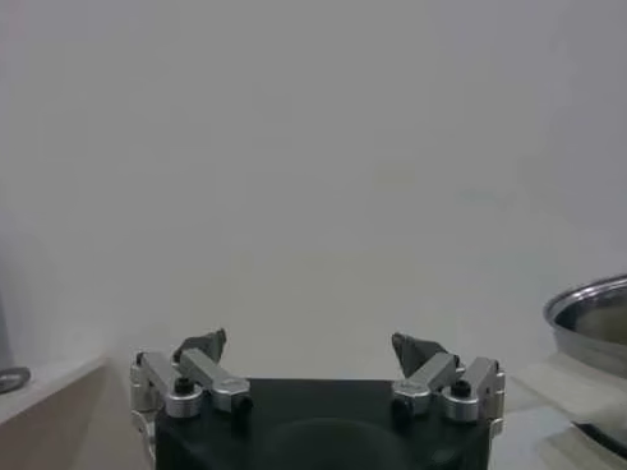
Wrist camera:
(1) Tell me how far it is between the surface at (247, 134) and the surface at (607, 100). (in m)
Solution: roughly 0.534 meters
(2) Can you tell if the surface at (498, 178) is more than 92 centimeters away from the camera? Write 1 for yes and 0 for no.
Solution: 0
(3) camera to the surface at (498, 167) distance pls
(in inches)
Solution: roughly 25.2 inches
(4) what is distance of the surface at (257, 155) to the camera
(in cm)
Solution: roughly 65.7 centimeters
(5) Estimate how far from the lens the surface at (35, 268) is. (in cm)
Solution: roughly 67.6 centimeters
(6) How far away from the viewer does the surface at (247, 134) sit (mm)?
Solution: roughly 657 millimeters
